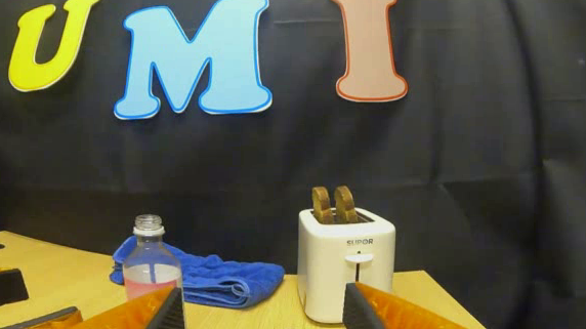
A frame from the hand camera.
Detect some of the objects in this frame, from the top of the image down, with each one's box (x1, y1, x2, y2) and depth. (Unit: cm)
- white toaster: [297, 207, 395, 324], 39.4 cm
- blue towel: [110, 237, 285, 309], 51.2 cm

